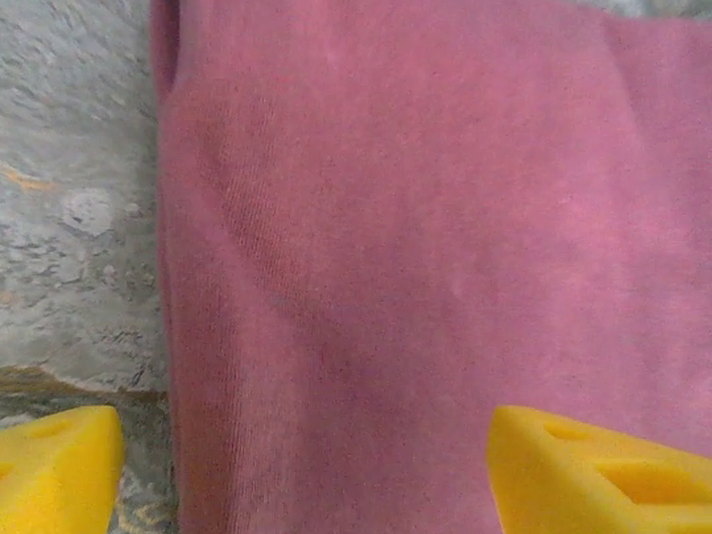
Query: Give me the in-plane correction for aiming the gripper at the maroon cloth at pixel (x=435, y=170).
A: left by 32 millimetres / up by 33 millimetres
B: left by 32 millimetres / down by 33 millimetres
C: right by 32 millimetres / down by 33 millimetres
D: right by 32 millimetres / up by 33 millimetres
Result: D
Query: How far forward, along the gripper's axis, is the maroon cloth at pixel (x=435, y=170) from the tips of the jaws?
A: 14 millimetres
B: 53 millimetres
C: 103 millimetres
D: 27 millimetres
Result: B
